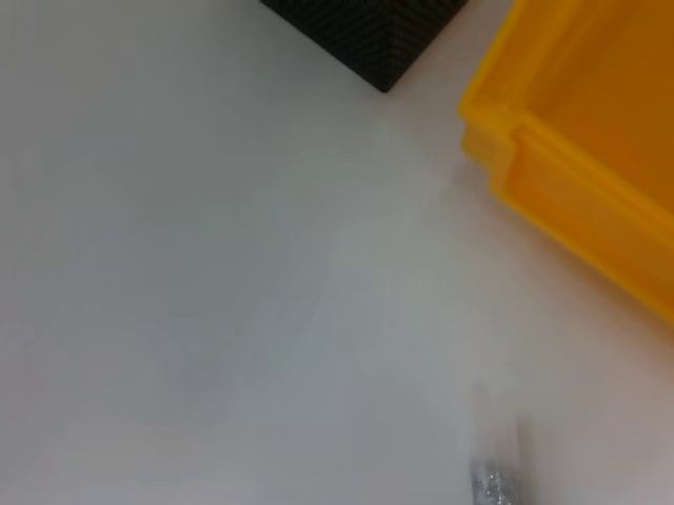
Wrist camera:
Say the depth of the surface at (x=160, y=92). (Unit: centimeters) Tell me briefly.
Answer:
Estimated at 22.0 cm.
What's the depth to the surface at (x=215, y=432)? (Unit: centimeters) Tell me briefly.
Answer:
The depth is 19.6 cm.
Depth reading at the surface at (x=445, y=115)? (Unit: centimeters) Tell me briefly.
Answer:
It's 21.4 cm away.
distance from camera to the surface at (x=268, y=25)? (Unit: centimeters) Tell me briefly.
Answer:
Around 22.4 cm.
